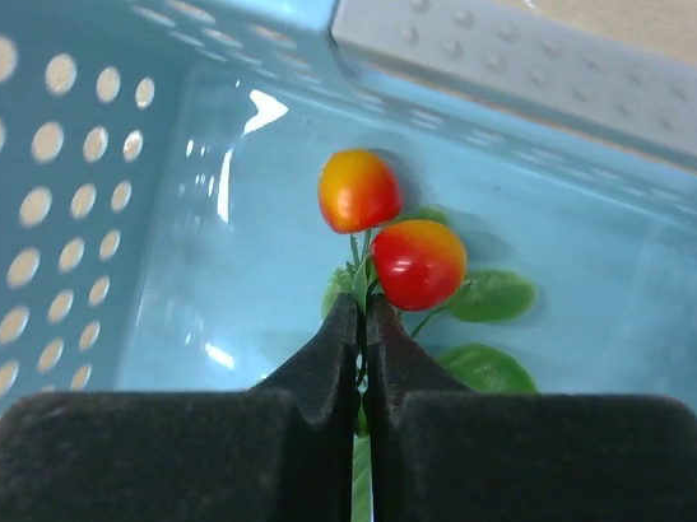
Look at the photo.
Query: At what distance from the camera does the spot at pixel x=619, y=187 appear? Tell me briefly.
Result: 12.9 cm, roughly.
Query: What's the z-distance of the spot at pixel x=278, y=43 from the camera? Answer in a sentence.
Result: The depth is 8.8 cm.
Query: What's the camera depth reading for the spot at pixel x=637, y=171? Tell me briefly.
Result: Close to 10.4 cm.
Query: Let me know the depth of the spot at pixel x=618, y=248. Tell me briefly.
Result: 14.9 cm.
